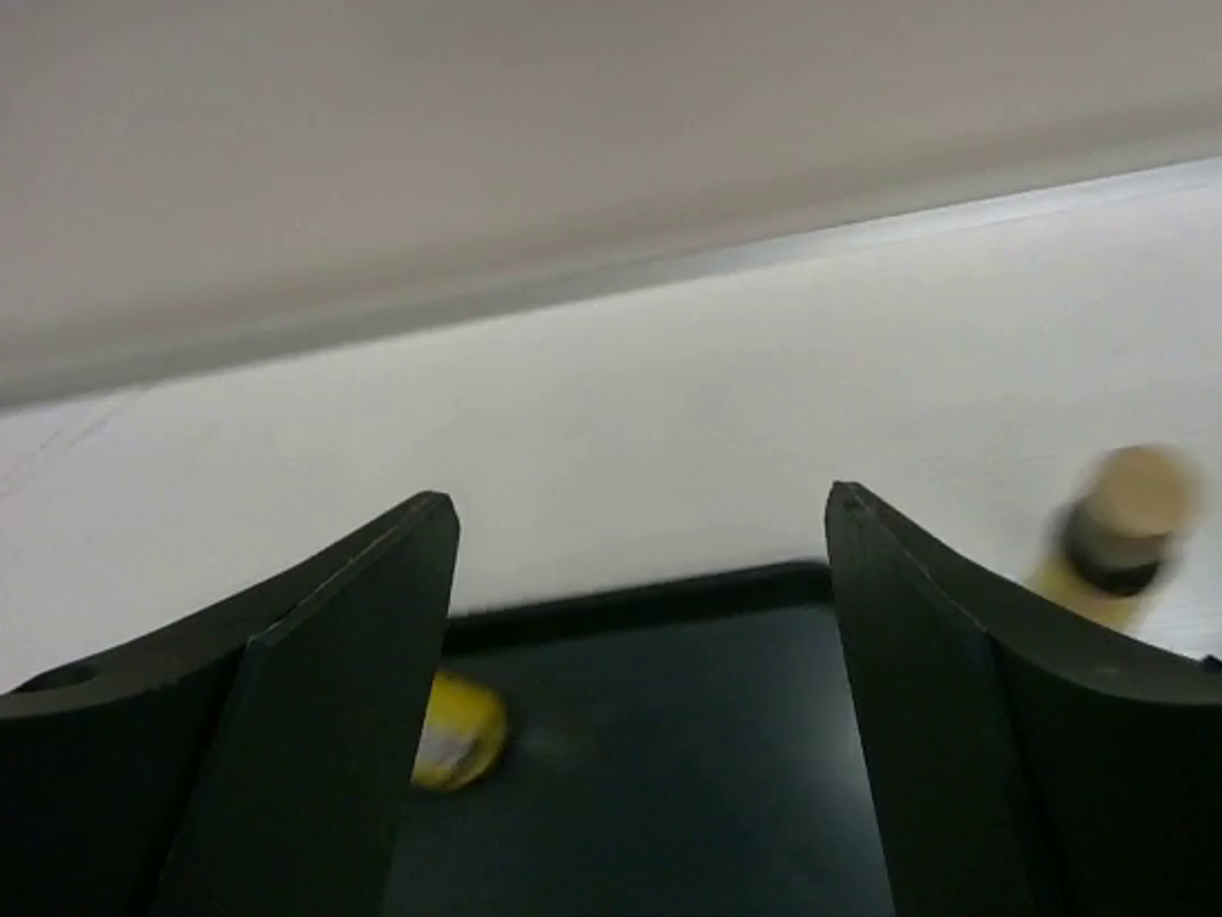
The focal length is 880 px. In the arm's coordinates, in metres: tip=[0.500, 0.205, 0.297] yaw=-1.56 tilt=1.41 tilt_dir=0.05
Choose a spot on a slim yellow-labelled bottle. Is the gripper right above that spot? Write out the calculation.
Slim yellow-labelled bottle: at (1107, 563)
Going straight down, the gripper lands at: (824, 750)
Error right in the image ≈ 0.110 m
Error up in the image ≈ 0.041 m
Image right, in the arm's axes = (cos(yaw), sin(yaw)) = (cos(-1.56), sin(-1.56)) = (0.011, -1.000)
Image up, in the arm's axes = (-sin(yaw), cos(yaw)) = (1.000, 0.011)
Move = error right × image right + error up × image up = 0.110 × (0.011, -1.000) + 0.041 × (1.000, 0.011) = (0.042, -0.110) m
Goal = tip + move = (0.500, 0.205) + (0.042, -0.110) = (0.542, 0.095) m
Distance to move = √(0.042² + (-0.110)²) = 0.118 m
Lined up (within 0.02 m)? 0.118 ≥ 0.02, so no
